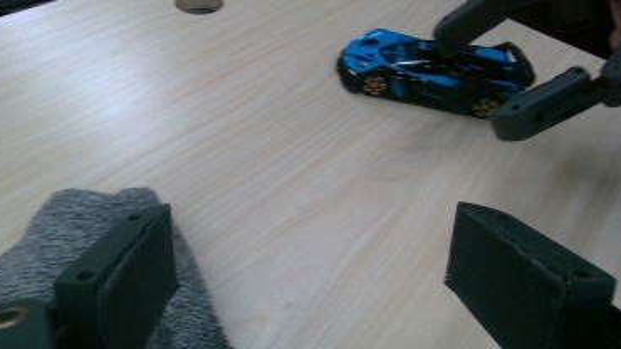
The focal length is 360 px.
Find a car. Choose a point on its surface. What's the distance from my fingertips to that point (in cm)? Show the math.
Where the fingertips would meet: at (310, 222), depth ~ 11.2 cm
Car: at (391, 66), depth ~ 28.7 cm
Ahead = object depth - fingertip depth = 28.7 - 11.2 = 17.5 cm
Right of the fingertips ~ 8.2 cm
Down from the fingertips ~ -11.3 cm
Total distance = sqrt(ahead**2 + right**2 + down**2) = sqrt(17.5**2 + 8.2**2 + (-11.3)**2) = 22.4 cm
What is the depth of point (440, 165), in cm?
26.0
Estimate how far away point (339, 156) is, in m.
0.257
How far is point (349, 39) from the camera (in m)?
0.352
